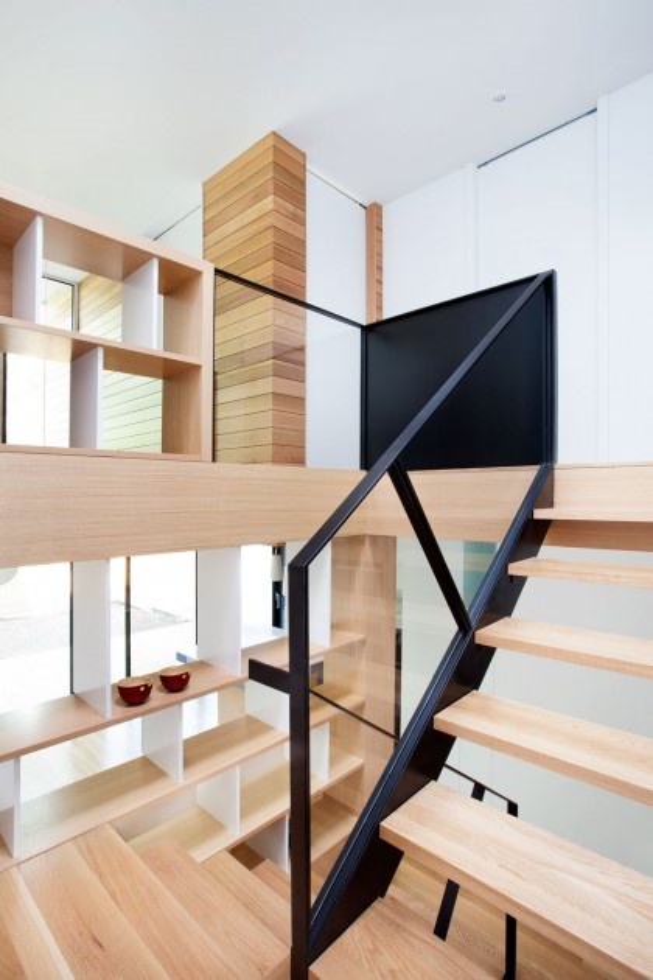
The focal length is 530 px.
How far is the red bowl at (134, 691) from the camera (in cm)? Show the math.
Edge pixels: (117, 691), (152, 691)
True span ≈ 15.1 cm
Span in pixels = 152 − 117 = 35 px
Distance = focal length × true span ÷ span in pixels = 530 × 15.1 ÷ 35 = 228.7 cm
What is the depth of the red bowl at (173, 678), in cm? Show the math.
Edge pixels: (159, 679), (190, 679)
True span ≈ 14.4 cm
Span in pixels = 190 − 159 = 31 px
Distance = focal length × true span ÷ span in pixels = 530 × 14.4 ÷ 31 = 246.2 cm
